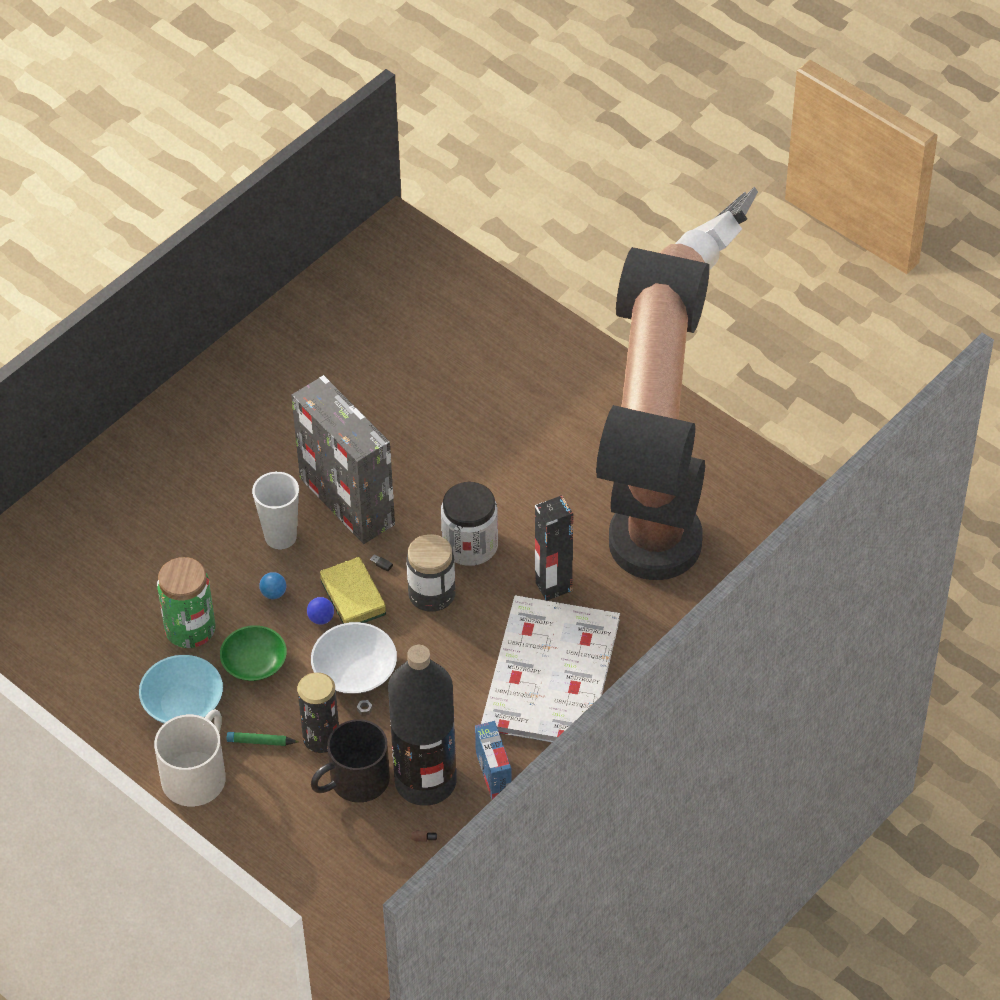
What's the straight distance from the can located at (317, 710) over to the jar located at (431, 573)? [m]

0.29

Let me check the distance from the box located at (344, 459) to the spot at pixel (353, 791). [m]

0.50

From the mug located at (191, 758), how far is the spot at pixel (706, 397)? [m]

1.59

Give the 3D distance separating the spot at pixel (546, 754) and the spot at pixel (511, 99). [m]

2.55

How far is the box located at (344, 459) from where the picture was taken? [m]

4.48

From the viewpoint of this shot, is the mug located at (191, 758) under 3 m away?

no

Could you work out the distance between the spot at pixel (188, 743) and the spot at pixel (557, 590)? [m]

0.59

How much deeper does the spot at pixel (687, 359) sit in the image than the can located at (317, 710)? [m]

1.38

